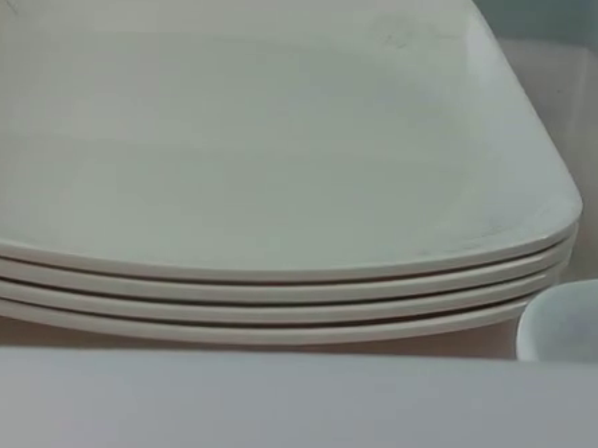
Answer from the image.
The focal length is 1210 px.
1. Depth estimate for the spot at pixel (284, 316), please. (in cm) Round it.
around 34 cm
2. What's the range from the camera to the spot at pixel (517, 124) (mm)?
around 457 mm
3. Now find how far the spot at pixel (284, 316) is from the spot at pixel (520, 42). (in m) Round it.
around 0.31 m
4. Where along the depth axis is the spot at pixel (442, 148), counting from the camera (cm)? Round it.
around 46 cm
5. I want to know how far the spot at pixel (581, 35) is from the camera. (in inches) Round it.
around 24 in
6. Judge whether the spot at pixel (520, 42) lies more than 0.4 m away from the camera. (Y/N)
Y
